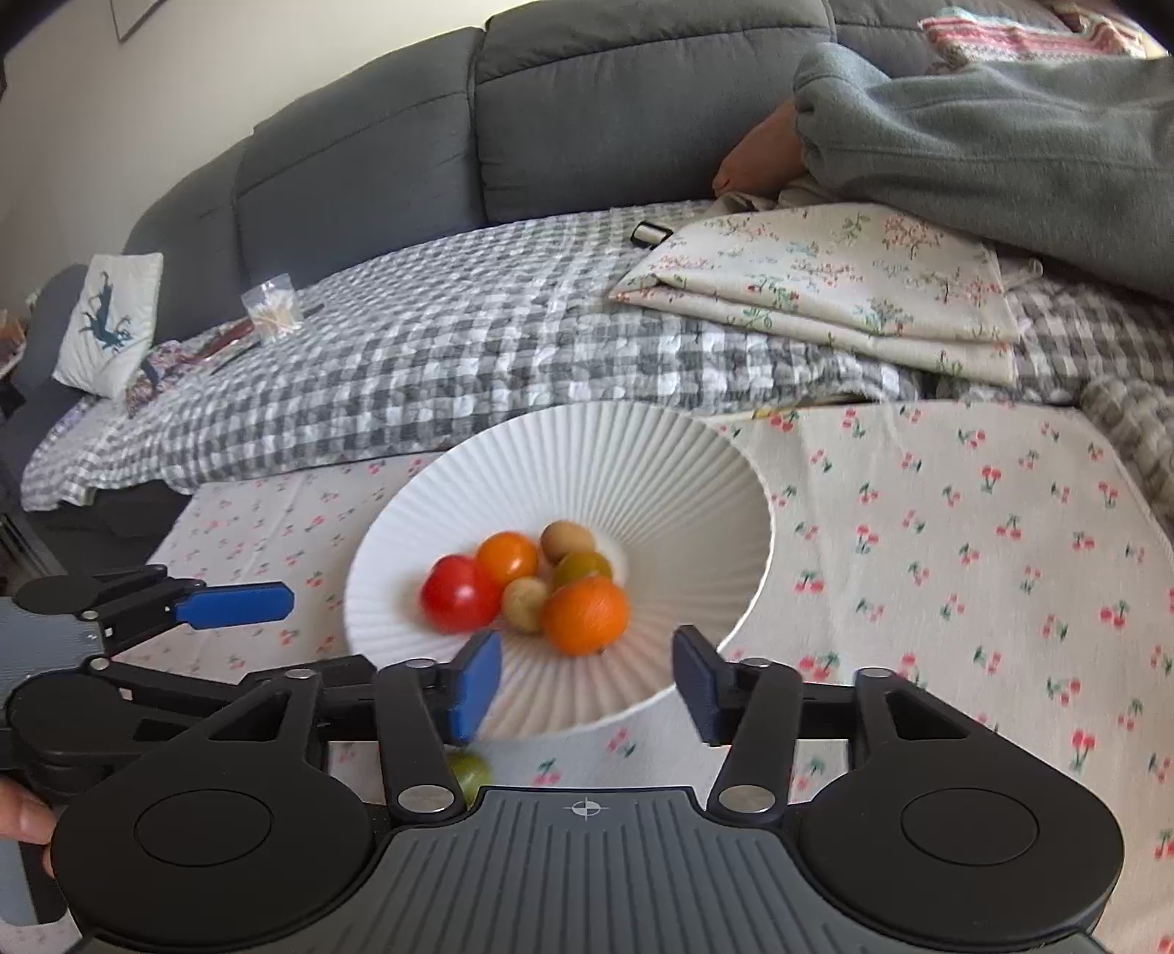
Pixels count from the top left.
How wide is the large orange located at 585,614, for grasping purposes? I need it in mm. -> ~38 millimetres
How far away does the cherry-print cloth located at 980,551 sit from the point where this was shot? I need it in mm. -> ~224 millimetres
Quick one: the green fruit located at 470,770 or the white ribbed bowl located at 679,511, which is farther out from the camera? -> the white ribbed bowl
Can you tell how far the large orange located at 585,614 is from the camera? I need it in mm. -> ~219 millimetres
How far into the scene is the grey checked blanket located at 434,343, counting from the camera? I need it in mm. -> ~434 millimetres
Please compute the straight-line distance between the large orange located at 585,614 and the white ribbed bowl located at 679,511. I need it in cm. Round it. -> ~9 centimetres
